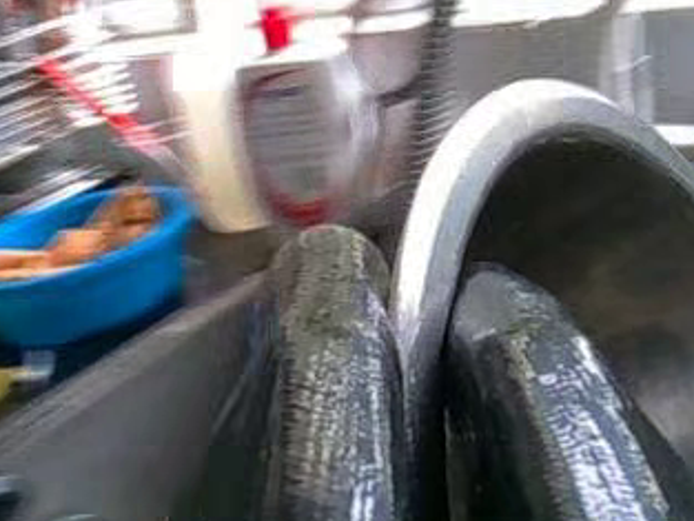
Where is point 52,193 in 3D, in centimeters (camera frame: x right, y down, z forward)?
(-25.0, -5.6, 73.9)

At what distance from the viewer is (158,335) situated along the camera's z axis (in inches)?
21.42

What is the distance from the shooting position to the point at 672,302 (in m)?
0.18

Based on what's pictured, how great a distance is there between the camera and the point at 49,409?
480mm

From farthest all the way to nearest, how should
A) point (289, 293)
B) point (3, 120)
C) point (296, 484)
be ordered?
point (3, 120) → point (289, 293) → point (296, 484)

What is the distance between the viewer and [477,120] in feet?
0.37

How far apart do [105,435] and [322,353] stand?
1.522ft

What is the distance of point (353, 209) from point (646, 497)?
53.1 cm

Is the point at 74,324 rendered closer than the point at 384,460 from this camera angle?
No

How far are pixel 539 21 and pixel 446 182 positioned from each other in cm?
44.9

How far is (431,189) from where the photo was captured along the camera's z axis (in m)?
0.10

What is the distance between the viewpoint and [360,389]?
0.07 m

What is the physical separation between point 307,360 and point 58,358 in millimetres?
497

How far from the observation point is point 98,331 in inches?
21.75

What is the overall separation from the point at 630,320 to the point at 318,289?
11.2cm

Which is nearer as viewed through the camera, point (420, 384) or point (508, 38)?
point (420, 384)

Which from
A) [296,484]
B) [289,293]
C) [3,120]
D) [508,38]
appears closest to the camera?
[296,484]

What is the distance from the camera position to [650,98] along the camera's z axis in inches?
18.02

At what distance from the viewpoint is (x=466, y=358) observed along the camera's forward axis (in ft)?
0.26

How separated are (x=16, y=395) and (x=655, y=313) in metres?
0.41

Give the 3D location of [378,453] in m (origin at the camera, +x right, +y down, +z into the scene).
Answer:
(0.002, 0.013, 0.062)

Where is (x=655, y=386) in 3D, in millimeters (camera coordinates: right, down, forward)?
(59, 24, 177)

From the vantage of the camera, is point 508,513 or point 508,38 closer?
point 508,513
